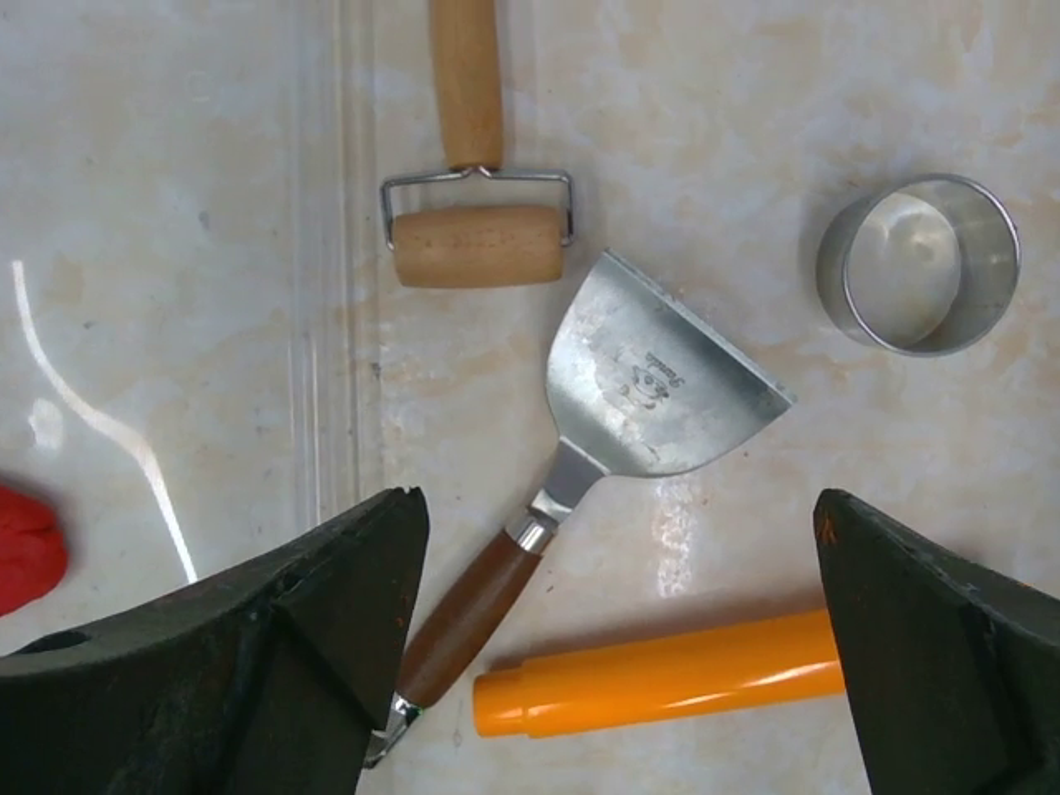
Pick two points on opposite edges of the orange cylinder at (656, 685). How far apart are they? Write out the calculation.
Physical size ≈ 3.3 cm
Opposite edges: (648, 637), (662, 721)
Apparent size = √((662 - 648)² + (721 - 637)²) = 85 px
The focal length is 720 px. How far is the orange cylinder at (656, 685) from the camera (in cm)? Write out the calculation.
Distance from the camera = focal length · physical size / apparent size = 720 · 3.3 / 85 = 28.0 cm
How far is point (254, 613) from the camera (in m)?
0.083
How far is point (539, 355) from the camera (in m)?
0.294
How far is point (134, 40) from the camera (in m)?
0.260
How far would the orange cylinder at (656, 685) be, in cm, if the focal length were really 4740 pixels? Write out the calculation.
Distance from the camera = focal length · physical size / apparent size = 4740 · 3.3 / 85 = 184.0 cm
